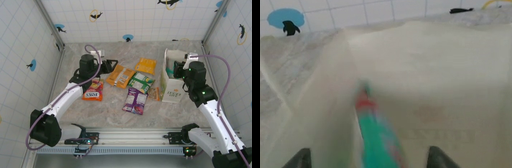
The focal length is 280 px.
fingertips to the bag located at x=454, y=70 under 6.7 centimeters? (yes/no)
No
